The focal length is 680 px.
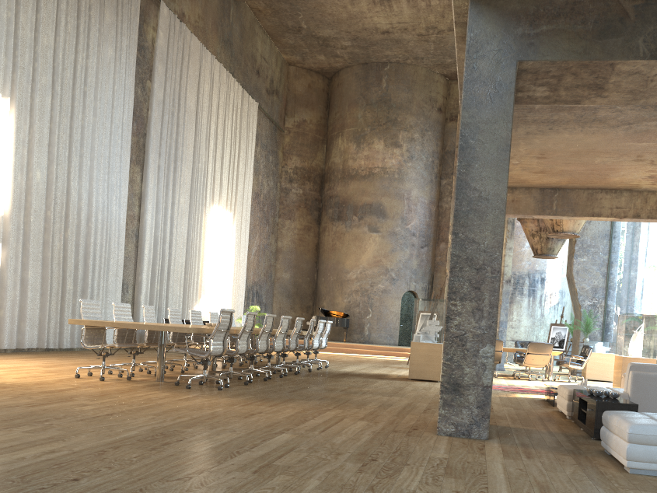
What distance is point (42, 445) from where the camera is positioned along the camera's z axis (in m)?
4.24

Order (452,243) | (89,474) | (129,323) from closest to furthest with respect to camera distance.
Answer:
1. (89,474)
2. (452,243)
3. (129,323)

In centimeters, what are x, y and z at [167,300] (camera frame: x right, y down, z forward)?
(-434, 146, 1847)

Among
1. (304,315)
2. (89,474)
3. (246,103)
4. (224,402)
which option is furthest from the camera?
(304,315)

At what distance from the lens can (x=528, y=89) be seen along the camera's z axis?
22.2 ft

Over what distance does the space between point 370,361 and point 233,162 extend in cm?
851

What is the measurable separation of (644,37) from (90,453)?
5.36 meters

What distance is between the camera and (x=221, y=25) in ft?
73.6

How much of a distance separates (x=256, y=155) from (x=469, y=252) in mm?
20661

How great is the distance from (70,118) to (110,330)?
4679mm

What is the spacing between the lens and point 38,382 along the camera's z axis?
7818mm

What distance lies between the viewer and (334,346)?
995 inches

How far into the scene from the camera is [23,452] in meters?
3.97

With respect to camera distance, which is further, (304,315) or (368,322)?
(304,315)

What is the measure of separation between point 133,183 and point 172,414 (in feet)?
39.0

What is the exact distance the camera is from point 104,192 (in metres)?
15.4

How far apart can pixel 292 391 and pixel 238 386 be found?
746 millimetres

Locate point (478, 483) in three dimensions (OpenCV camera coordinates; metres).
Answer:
(0.91, 1.42, 3.96)

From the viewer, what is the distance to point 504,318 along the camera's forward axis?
756 inches

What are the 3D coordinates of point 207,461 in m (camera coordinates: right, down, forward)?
(-0.75, 1.32, 4.08)

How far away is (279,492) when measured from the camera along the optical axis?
11.2 ft

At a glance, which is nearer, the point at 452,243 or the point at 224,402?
the point at 452,243
